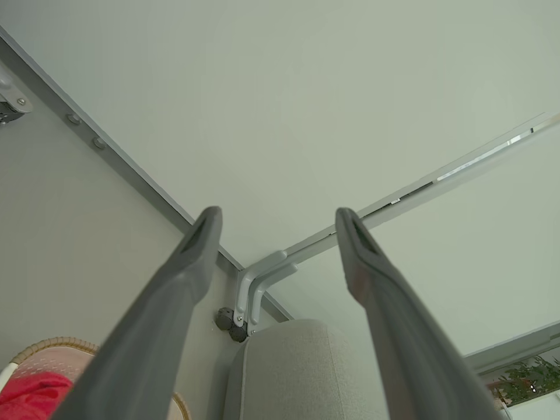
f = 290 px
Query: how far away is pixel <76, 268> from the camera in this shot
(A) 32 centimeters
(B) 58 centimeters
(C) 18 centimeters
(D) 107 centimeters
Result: (B) 58 centimeters
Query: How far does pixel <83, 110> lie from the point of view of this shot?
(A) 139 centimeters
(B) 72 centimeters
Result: (B) 72 centimeters
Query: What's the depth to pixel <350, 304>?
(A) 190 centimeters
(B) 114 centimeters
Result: (B) 114 centimeters
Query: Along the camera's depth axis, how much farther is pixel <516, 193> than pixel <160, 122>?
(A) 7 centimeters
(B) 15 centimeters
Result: (B) 15 centimeters
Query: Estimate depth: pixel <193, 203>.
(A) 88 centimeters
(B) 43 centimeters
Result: (A) 88 centimeters
